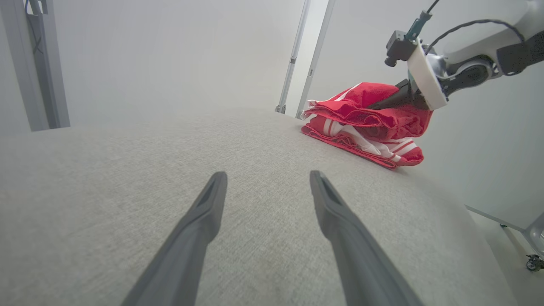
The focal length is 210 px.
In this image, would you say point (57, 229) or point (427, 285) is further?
point (427, 285)

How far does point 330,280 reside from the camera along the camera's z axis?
0.112 meters

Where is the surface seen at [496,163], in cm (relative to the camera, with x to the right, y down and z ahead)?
(90.1, 0.4, 79.1)

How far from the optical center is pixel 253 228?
0.130 meters

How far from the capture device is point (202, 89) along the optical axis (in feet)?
2.330

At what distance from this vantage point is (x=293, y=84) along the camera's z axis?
117.1 centimetres

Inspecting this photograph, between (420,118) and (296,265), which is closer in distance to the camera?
(296,265)

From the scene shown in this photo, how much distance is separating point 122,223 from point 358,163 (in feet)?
0.874

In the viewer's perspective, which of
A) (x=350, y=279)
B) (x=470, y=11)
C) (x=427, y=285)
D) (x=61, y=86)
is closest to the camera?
(x=350, y=279)

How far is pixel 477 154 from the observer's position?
0.820m

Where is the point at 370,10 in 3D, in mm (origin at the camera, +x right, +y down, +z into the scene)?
(427, -652, 869)

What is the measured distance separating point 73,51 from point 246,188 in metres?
0.508

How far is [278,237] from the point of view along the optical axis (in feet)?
0.421

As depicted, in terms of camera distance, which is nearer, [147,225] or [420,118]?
[147,225]

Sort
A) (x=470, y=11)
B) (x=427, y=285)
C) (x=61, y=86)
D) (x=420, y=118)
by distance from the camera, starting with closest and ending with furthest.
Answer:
(x=427, y=285), (x=420, y=118), (x=61, y=86), (x=470, y=11)

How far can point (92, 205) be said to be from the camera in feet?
0.380

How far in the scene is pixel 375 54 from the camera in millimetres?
904

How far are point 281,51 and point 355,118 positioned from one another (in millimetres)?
848

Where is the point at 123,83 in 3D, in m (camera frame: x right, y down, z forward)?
(-0.361, -0.196, 0.502)

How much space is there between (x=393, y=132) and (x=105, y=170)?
33.9cm

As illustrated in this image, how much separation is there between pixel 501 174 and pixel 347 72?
76.1 cm

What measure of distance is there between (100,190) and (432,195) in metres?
0.350

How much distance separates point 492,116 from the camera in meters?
0.762
